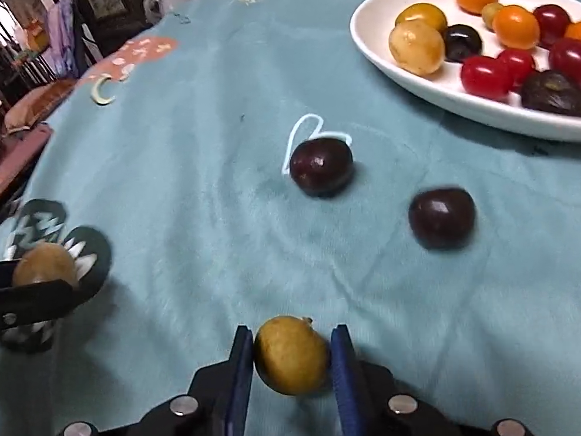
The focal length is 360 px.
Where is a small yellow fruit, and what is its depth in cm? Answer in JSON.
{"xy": [291, 354], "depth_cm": 11.4}
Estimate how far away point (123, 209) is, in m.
0.230
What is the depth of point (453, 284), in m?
0.142
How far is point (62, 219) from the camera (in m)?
0.249
